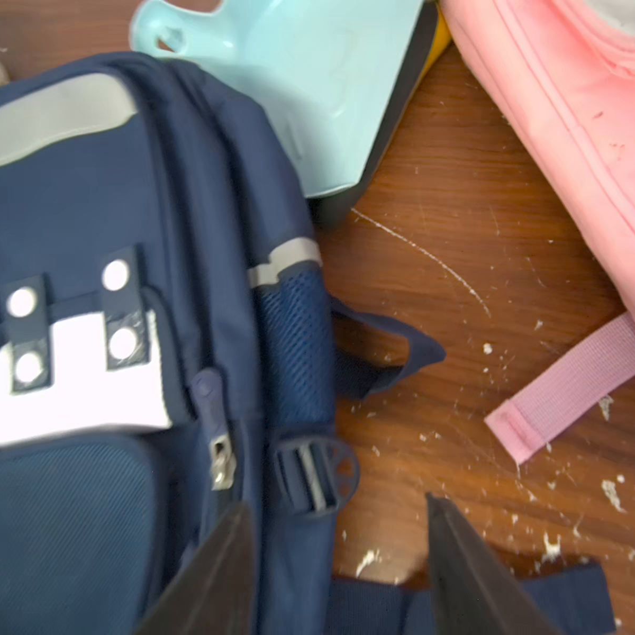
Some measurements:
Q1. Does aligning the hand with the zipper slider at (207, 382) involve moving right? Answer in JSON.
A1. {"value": false}

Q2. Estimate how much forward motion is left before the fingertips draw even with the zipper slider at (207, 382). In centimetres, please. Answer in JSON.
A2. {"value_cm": 5.7}

